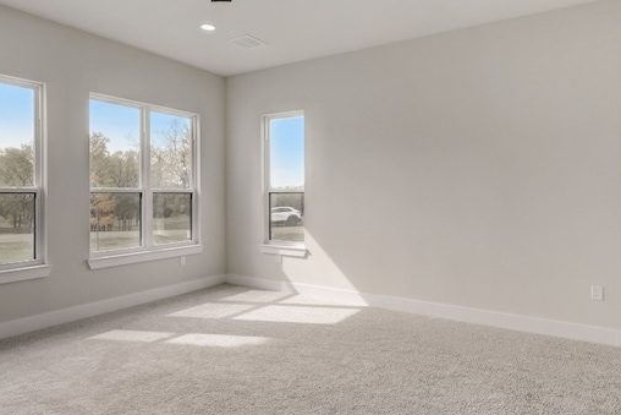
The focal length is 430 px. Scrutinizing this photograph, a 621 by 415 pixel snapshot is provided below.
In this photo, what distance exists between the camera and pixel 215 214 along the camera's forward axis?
5.86m

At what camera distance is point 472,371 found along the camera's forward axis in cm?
294

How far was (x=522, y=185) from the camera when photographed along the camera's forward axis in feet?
12.3

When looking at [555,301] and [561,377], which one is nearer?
[561,377]

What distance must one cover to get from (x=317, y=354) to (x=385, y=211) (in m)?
1.84

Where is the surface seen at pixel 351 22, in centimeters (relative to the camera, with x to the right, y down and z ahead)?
(39, -172, 395)

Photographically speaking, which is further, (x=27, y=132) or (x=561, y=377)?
(x=27, y=132)

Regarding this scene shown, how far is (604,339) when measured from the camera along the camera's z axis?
340cm

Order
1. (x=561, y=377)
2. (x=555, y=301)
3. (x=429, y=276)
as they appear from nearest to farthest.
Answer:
(x=561, y=377) < (x=555, y=301) < (x=429, y=276)

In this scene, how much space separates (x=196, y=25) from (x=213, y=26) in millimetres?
156

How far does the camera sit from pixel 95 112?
4565 millimetres

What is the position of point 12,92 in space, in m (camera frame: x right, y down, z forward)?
(-2.63, -1.02, 3.93)

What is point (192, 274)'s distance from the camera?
556 cm

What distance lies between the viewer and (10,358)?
11.0 feet

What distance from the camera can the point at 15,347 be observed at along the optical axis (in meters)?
3.58

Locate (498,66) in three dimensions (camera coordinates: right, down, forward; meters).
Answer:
(1.74, -1.31, 3.85)

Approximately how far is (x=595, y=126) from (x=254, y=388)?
10.9 feet

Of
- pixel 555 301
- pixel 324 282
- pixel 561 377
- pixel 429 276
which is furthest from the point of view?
pixel 324 282

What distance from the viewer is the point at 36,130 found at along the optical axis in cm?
406

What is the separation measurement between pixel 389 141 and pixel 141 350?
120 inches

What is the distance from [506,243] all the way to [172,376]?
300cm

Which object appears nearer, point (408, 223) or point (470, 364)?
point (470, 364)

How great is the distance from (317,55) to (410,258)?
255 cm
